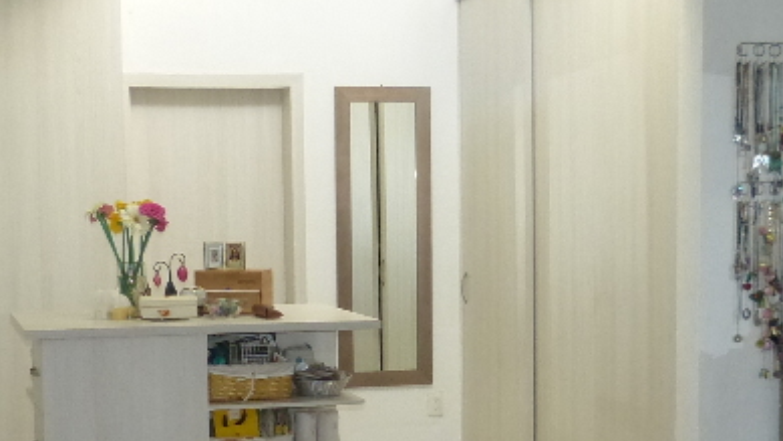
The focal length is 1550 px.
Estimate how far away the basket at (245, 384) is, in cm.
559.0
